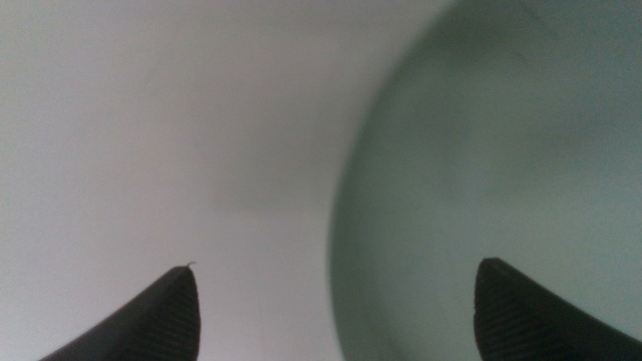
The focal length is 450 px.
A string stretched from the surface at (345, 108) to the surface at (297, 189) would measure 3 cm.
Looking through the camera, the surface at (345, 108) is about 14 cm away.
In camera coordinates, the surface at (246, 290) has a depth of 15 cm.
